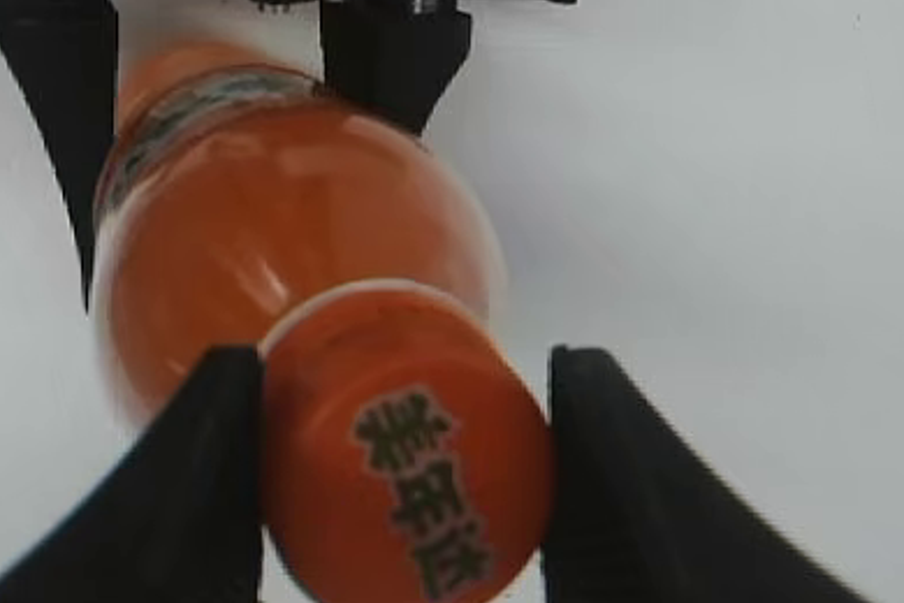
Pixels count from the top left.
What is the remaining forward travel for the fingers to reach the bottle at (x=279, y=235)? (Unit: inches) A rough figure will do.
The bottle at (x=279, y=235): 1 inch.
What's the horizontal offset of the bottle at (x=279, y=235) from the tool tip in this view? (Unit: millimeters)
Roughly 16 millimeters left for the bottle at (x=279, y=235).
